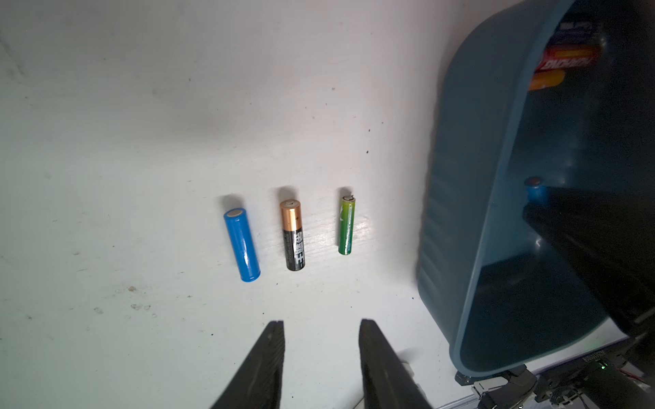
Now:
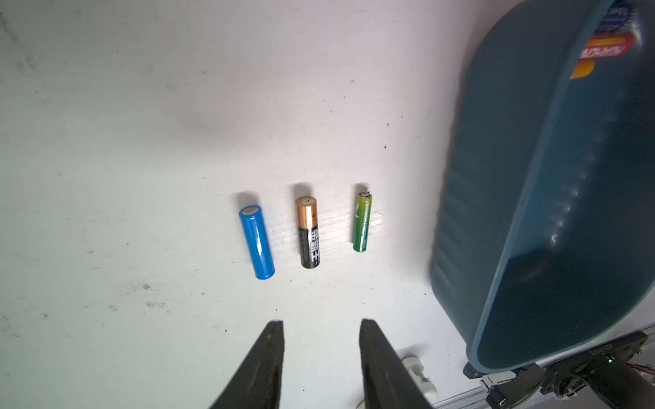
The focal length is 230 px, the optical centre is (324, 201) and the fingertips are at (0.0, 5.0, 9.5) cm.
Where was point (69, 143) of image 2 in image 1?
[56, 146]
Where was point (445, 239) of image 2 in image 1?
[427, 241]
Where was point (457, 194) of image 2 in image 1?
[437, 197]
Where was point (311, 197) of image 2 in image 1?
[295, 200]
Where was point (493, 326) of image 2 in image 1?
[475, 327]
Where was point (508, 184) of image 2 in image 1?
[480, 186]
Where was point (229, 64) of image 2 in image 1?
[216, 72]
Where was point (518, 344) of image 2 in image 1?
[501, 346]
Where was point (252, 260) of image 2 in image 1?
[237, 263]
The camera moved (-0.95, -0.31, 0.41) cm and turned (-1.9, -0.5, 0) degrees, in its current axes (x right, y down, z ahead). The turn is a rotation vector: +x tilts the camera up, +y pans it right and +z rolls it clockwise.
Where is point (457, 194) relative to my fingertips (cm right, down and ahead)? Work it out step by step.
In image 1: (437, 197)
Lens distortion: small
With the camera's turn undone = (437, 197) rotated by (1.9, 0.5, 0) degrees = (440, 189)
Disparity in x = 440 − 457 = -17 px
Pixels from centre = 440 − 324 = 116 px
Depth = (focal length × move right − pixels from centre × move ahead) ÷ disparity = (230 × (-0.95) − 116 × 0.41) ÷ (-17) = (-218.5 − 47.56) ÷ (-17) = -266.06 ÷ (-17) = 15.7 cm
Right of the camera = (x − centre x) × depth ÷ focal length = (457 − 324) × 15.7 ÷ 230 = 9.1 cm
Down from the camera = (y − centre y) × depth ÷ focal length = (194 − 201) × 15.7 ÷ 230 = -0.5 cm
From the fingertips = (right, down, depth) − fingertips = (9.1, -0.5, 15.7) − (0.0, 5.0, 9.5) = (9.1, -5.5, 6.2) cm
Between the fingers? no
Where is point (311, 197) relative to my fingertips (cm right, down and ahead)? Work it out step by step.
In image 1: (295, 200)
Lens distortion: small
With the camera's turn undone = (295, 200) rotated by (1.9, 0.5, 0) degrees = (297, 192)
Disparity in x = 297 − 311 = -14 px
Pixels from centre = 297 − 324 = -27 px
Depth = (focal length × move right − pixels from centre × move ahead) ÷ disparity = (230 × (-0.95) − (-27) × 0.41) ÷ (-14) = (-218.5 − (-11.07)) ÷ (-14) = -207.43 ÷ (-14) = 14.8 cm
Right of the camera = (x − centre x) × depth ÷ focal length = (311 − 324) × 14.8 ÷ 230 = -0.8 cm
Down from the camera = (y − centre y) × depth ÷ focal length = (197 − 201) × 14.8 ÷ 230 = -0.3 cm
From the fingertips = (right, down, depth) − fingertips = (-0.8, -0.3, 14.8) − (0.0, 5.0, 9.5) = (-0.8, -5.3, 5.3) cm
Between the fingers? no
